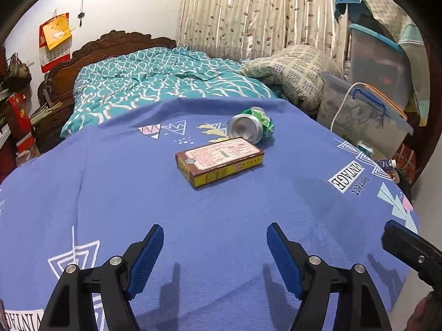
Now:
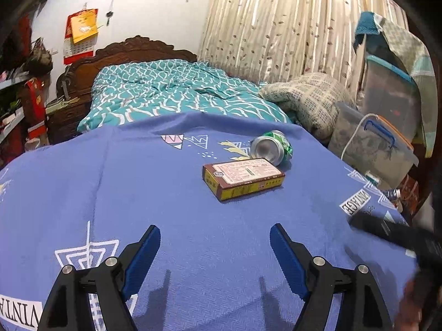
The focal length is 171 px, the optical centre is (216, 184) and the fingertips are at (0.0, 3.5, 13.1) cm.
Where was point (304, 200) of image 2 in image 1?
[289, 177]
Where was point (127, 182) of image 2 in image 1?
[106, 182]
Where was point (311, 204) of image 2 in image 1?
[297, 182]
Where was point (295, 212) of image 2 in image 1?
[278, 192]
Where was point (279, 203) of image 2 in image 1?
[260, 183]
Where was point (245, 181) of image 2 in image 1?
[218, 165]
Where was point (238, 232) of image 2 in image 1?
[215, 221]
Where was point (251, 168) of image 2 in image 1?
[226, 149]
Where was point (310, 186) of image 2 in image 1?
[294, 161]
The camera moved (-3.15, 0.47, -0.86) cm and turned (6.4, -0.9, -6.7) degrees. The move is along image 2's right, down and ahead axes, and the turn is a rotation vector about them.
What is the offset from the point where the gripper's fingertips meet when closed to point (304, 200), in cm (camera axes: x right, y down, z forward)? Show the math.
In image 1: (289, 177)
Lens distortion: too large to triangulate
Depth by eye: about 25.6 cm
Right of the camera: about 14.7 cm
Down from the camera: about 2.6 cm
Offset = (right, down, depth) - fingertips = (14.7, 2.6, 25.6) - (0.0, 3.5, 13.1) = (14.7, -0.9, 12.5) cm
Between the fingers? no
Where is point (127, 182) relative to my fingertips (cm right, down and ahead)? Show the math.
In image 1: (106, 182)
Lens distortion: too large to triangulate
Depth by eye: about 23.3 cm
Right of the camera: about -13.4 cm
Down from the camera: about -0.4 cm
Offset = (right, down, depth) - fingertips = (-13.4, -0.4, 23.3) - (0.0, 3.5, 13.1) = (-13.4, -3.9, 10.2) cm
Between the fingers? no
